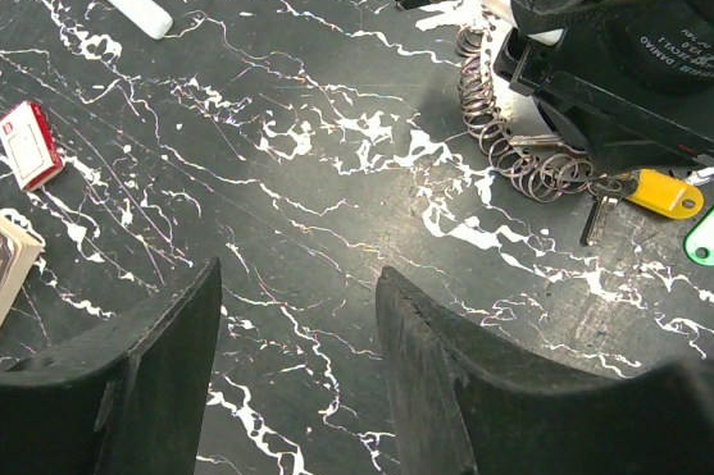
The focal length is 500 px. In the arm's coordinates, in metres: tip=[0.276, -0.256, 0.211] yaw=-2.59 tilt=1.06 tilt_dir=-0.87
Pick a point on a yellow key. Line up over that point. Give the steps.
Yellow key: at (668, 196)
Spot straight below the gripper: (370, 285)
Offset right in the image: about 0.173 m
Offset up in the image: about 0.048 m
Image right, in the arm's axes = (cos(yaw), sin(yaw)) = (cos(-2.59), sin(-2.59)) = (-0.852, -0.524)
Image up, in the arm's axes = (-sin(yaw), cos(yaw)) = (0.524, -0.852)
Move = offset right * image right + offset up * image up = 0.173 * (-0.852, -0.524) + 0.048 * (0.524, -0.852) = (-0.122, -0.132) m
Goal = tip + move = (0.276, -0.256) + (-0.122, -0.132) = (0.154, -0.388) m
Distance to move = sqrt((-0.122)^2 + (-0.132)^2) = 0.180 m
Lined up before the move (within 0.02 m)? 0.180 >= 0.02, so no
